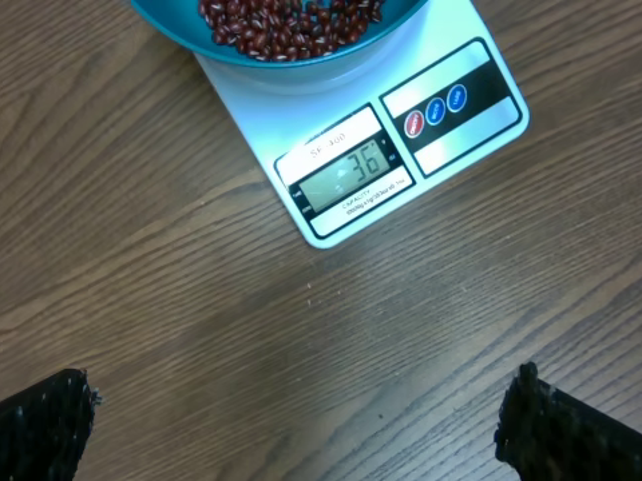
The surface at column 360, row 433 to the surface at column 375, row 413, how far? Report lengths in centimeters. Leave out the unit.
1.7

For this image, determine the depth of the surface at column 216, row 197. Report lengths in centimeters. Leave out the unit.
28.0

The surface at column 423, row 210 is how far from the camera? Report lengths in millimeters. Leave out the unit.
277

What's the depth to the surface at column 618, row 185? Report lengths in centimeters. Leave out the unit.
27.4

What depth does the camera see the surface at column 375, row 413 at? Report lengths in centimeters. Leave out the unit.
28.2

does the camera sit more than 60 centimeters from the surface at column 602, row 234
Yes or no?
no

